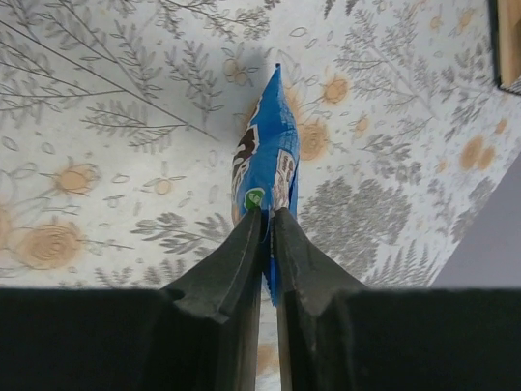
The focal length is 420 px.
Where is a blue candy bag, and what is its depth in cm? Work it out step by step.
Pixel: (267, 154)
Edges: (239, 143), (298, 145)
Span in the image = sqrt((298 - 239)**2 + (145 - 143)**2) = 59 px
Actual span ~ 2.4 cm
Distance from the camera = focal length * actual span / span in the image = 420 * 2.4 / 59 = 17.1 cm
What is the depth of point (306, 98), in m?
0.275
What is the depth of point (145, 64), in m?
0.204
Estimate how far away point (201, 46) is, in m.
0.217
